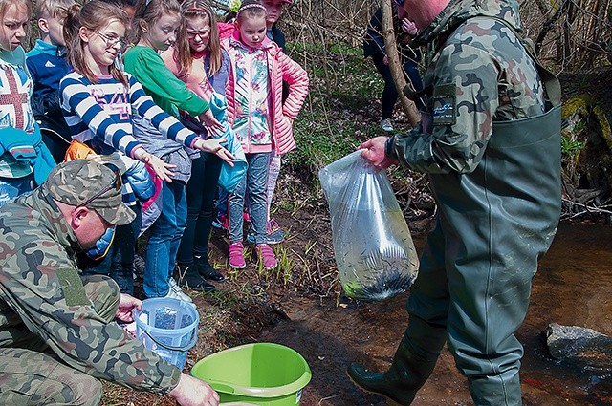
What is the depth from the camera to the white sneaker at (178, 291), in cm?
398.6
